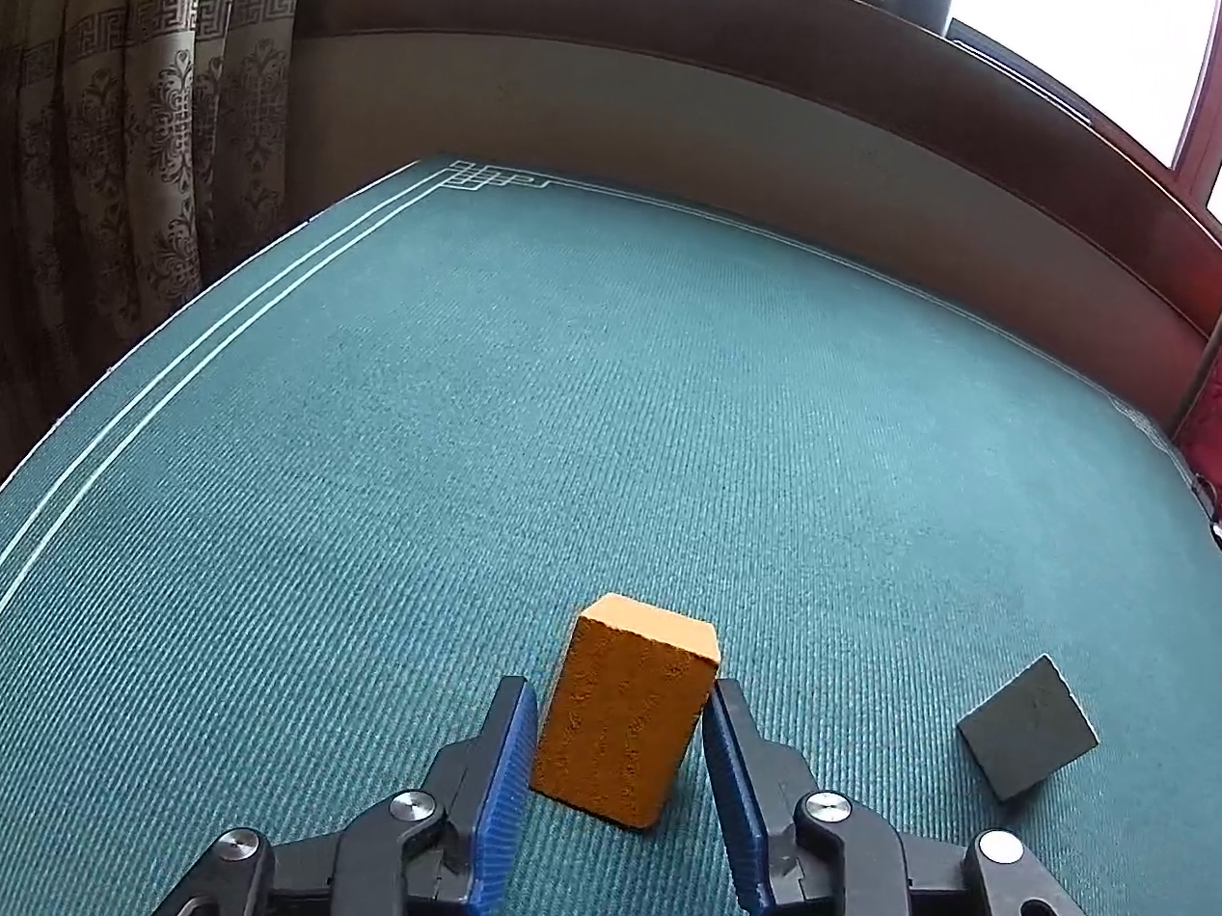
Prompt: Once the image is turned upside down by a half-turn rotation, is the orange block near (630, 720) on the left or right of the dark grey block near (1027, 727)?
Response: right

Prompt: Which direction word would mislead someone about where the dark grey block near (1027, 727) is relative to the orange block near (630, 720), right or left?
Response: left

